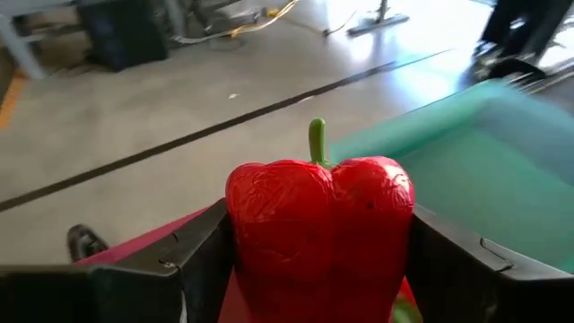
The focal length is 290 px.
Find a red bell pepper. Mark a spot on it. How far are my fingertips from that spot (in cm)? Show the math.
Where the fingertips would meet: pixel (316, 215), depth ≈ 11.0 cm
Red bell pepper: pixel (321, 220), depth ≈ 8.5 cm
Forward = object depth − fingertip depth = 8.5 − 11.0 = -2.5 cm
Right of the fingertips ≈ -0.1 cm
Down from the fingertips ≈ -0.3 cm
Straight-line distance = √(forward² + right² + down²) = √((-2.5)² + (-0.1)² + (-0.3)²) = 2.5 cm
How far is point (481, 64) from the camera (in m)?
2.072
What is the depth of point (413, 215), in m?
0.090
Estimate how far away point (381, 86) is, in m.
1.943
